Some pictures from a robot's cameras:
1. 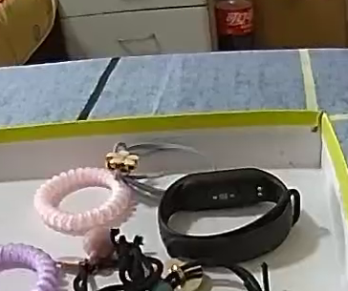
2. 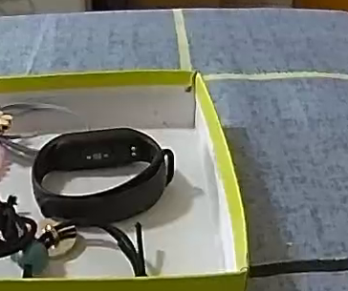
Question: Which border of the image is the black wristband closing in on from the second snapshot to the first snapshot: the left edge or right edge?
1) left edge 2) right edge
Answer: 2

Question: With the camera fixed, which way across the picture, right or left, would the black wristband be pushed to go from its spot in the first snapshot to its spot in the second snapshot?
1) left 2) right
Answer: 1

